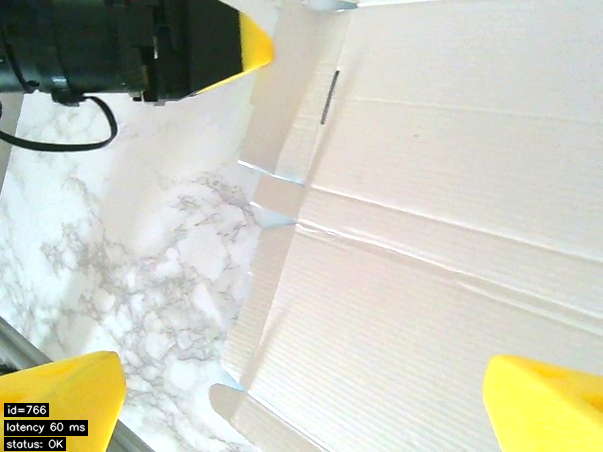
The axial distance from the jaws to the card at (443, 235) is 0.124m.
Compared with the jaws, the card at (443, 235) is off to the right.
